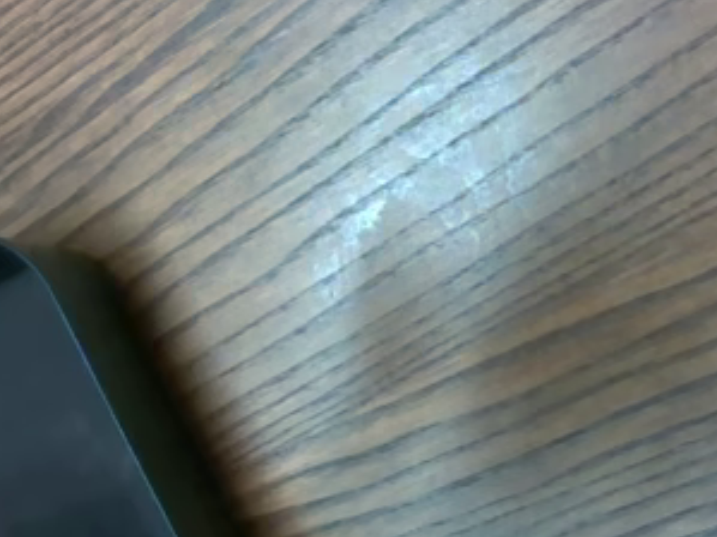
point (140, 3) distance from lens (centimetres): 21.9
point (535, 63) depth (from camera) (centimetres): 20.0
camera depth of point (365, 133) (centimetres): 21.0
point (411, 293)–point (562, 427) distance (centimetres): 5.5
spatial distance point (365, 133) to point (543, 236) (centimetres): 5.4
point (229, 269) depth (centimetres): 22.1
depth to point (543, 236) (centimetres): 20.3
